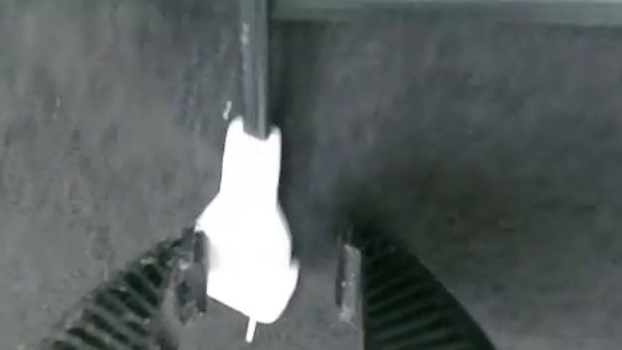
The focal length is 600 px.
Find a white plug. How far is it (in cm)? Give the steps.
Location: (252, 199)
Endpoints: (202, 234), (287, 222)
Size in the image = √((287 − 202)² + (234 − 222)²) = 86 px
True size ≈ 1.7 cm
Distance from the camera = focal length × true size ÷ size in the image = 600 × 1.7 ÷ 86 = 11.9 cm
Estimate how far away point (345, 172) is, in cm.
11.1
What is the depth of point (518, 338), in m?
0.126
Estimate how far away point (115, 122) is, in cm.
11.6
